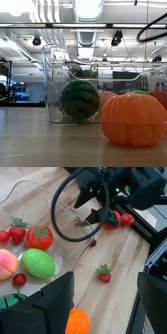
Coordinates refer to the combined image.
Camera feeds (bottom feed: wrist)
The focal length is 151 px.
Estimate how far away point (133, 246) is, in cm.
52.0
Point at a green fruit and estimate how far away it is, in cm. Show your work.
Location: (39, 263)
Edges: (23, 263), (55, 263)
Size in the image = 55 - 23 = 32 px
Real size ≈ 5.8 cm
Distance = focal length × real size / size in the image = 151 × 5.8 / 32 = 27.4 cm
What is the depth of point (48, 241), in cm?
30.9
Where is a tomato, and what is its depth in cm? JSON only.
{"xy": [39, 237], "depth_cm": 30.0}
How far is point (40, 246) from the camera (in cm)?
30.3
